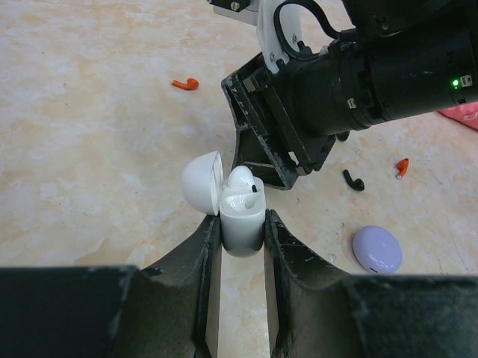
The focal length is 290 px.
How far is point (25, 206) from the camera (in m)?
0.230
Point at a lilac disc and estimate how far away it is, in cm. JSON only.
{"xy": [377, 250], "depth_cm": 27.7}
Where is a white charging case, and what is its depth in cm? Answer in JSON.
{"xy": [231, 198], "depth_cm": 12.9}
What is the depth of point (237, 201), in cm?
12.8
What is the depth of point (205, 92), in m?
0.375
